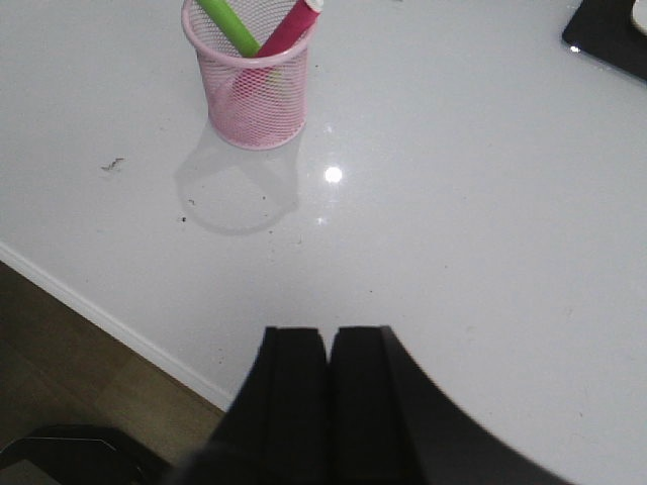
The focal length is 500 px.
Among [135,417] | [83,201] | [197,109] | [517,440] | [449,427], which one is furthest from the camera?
[135,417]

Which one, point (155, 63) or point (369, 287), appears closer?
point (369, 287)

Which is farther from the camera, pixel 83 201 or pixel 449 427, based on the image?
pixel 83 201

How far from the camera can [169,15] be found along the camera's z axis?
464 mm

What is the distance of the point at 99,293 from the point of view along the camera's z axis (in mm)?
343

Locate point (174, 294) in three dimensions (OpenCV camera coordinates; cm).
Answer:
(-10.1, 4.4, 34.5)

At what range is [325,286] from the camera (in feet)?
1.164

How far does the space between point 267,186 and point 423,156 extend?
0.131m

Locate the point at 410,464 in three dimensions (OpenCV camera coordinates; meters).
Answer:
(0.014, 0.036, 0.077)

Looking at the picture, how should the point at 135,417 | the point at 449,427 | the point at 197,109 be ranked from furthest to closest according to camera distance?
the point at 135,417 → the point at 197,109 → the point at 449,427

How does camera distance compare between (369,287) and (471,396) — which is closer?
(471,396)

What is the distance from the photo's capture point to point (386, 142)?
41.4 centimetres

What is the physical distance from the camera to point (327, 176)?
1.300ft

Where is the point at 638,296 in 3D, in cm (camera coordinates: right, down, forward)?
(23.2, 4.8, 36.6)

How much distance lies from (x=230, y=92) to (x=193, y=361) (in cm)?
18.3

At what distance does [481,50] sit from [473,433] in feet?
1.492

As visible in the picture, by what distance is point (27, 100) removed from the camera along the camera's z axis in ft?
1.348

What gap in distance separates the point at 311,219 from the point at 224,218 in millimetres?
65

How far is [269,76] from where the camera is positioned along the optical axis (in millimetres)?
331

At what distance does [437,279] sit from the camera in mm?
362

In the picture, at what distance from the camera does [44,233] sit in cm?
35.9

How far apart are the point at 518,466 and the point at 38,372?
44.85 inches

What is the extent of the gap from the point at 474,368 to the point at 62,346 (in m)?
0.958
